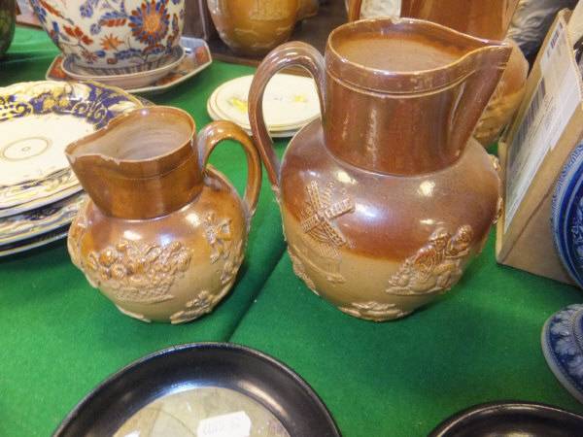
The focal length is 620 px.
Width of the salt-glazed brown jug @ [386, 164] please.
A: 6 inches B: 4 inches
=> A
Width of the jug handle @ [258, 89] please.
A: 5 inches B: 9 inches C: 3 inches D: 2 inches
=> D
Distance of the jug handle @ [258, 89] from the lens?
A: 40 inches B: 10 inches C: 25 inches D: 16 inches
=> D
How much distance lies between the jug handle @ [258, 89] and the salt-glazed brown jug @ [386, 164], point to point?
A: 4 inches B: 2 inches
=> A
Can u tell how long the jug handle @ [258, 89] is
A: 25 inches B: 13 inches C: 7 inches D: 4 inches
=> D
